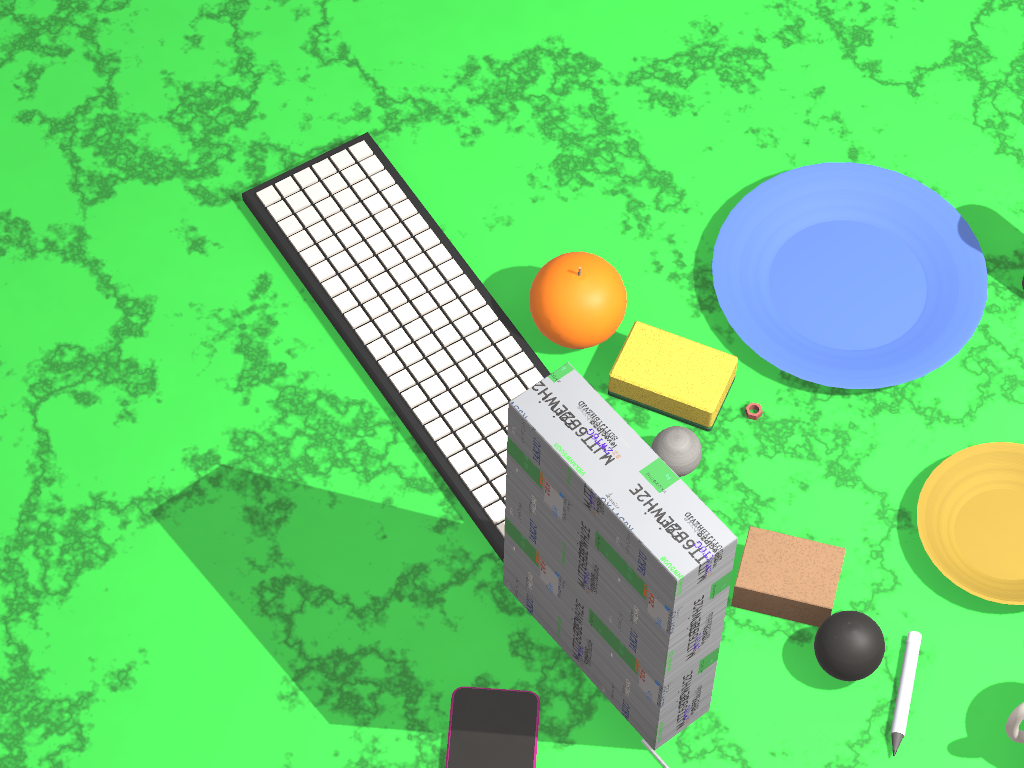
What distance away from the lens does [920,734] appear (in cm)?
236.1

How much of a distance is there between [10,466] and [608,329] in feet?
1.696

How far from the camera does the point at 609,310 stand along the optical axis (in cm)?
250.3

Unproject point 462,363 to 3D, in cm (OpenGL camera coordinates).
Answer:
(-4.2, 1.8, -252.3)

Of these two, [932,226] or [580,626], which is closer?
[580,626]

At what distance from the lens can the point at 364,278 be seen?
256.8cm

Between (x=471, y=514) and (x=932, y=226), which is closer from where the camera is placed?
(x=471, y=514)

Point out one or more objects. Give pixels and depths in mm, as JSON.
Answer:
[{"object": "box", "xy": [788, 577], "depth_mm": 2394}, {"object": "sponge", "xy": [672, 376], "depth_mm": 2500}]

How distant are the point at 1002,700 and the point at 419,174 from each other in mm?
706

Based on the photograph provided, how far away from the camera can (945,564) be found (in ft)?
7.948

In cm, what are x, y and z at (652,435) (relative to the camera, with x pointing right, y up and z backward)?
(11.9, -4.4, -250.7)

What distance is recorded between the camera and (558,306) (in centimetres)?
249.7

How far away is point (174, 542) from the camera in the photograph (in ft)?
8.016

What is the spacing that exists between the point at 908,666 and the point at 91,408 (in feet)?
2.361

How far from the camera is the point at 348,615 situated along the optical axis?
240.9 centimetres

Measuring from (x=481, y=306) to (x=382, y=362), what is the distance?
10.4cm

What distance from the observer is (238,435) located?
8.202 ft

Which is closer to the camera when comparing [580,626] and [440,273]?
[580,626]
